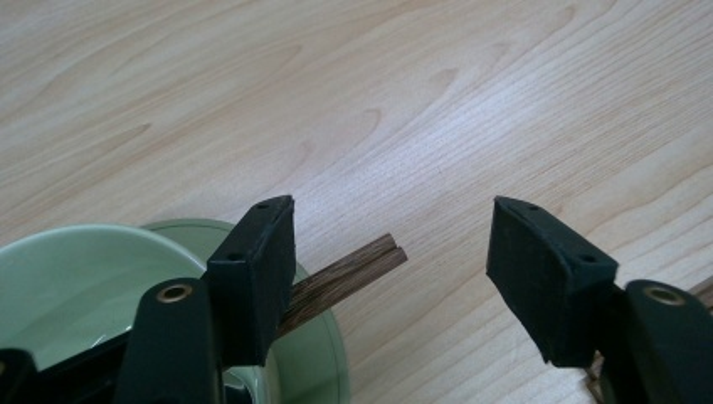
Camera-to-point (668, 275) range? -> 16.4 cm
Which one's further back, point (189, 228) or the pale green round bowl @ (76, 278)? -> point (189, 228)
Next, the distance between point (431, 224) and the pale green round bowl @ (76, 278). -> 14.5 cm
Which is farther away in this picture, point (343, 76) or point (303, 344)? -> point (343, 76)
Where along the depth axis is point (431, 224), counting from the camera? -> 17.8 cm
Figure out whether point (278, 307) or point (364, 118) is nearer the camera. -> point (278, 307)
